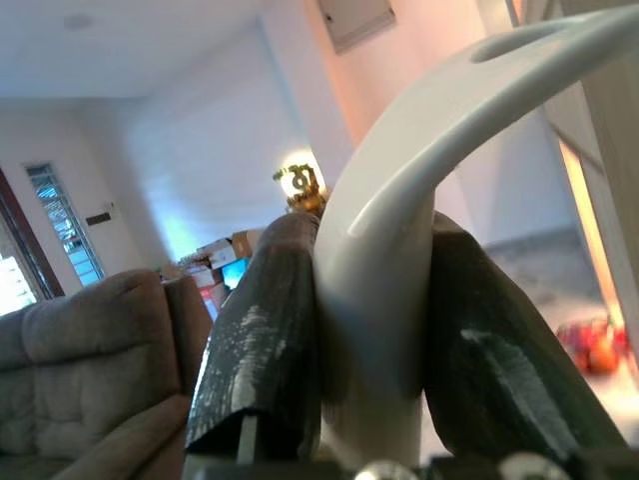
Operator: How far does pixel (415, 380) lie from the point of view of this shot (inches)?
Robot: I'd say 3 inches.
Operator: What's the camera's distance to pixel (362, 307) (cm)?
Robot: That's 6 centimeters.
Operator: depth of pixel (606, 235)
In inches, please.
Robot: Around 39 inches.
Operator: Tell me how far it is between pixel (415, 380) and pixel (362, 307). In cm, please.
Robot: They're about 2 centimeters apart.
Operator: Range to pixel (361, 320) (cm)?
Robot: Depth: 6 centimeters.
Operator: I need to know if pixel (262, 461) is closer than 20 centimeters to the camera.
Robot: yes
